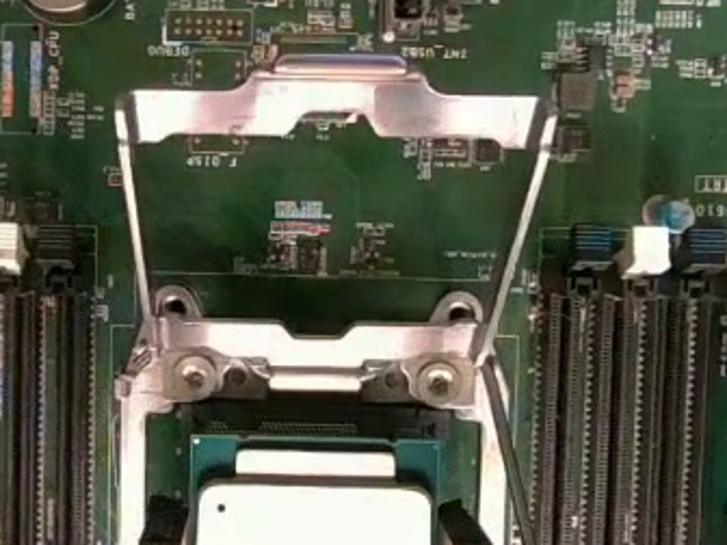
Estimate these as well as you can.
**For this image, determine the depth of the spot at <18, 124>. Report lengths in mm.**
Somewhere near 162 mm.

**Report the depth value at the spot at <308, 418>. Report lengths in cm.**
16.0 cm.

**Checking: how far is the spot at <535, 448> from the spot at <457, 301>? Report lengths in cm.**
Approximately 3.3 cm.

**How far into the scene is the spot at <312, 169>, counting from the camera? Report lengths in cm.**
Estimated at 16.8 cm.

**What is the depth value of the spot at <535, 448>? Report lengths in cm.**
It's 17.4 cm away.

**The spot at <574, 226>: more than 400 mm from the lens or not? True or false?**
false

